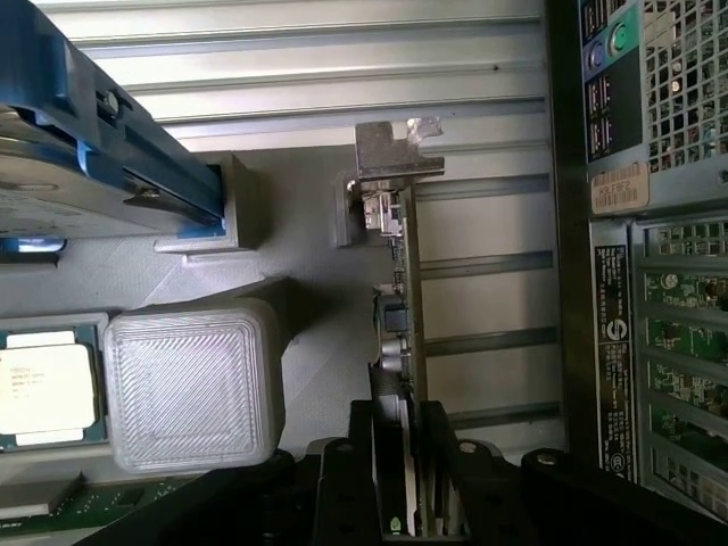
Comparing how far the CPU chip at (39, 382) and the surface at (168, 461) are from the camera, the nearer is the surface at (168, 461).
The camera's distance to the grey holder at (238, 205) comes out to 17.9cm.
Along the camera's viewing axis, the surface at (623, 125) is 18.1cm out.
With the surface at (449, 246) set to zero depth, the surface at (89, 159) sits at -14.4cm.
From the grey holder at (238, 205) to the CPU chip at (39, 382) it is 11.9cm.
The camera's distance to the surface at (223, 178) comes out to 17.4cm.
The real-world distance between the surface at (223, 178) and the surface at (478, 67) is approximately 13.9cm.
